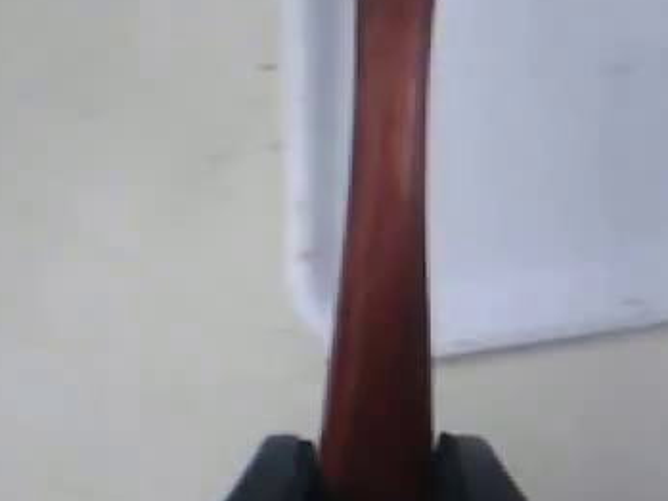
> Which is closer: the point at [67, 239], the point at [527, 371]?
point at [67, 239]
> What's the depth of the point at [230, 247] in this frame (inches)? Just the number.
9.6
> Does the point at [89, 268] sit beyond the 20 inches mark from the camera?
nope
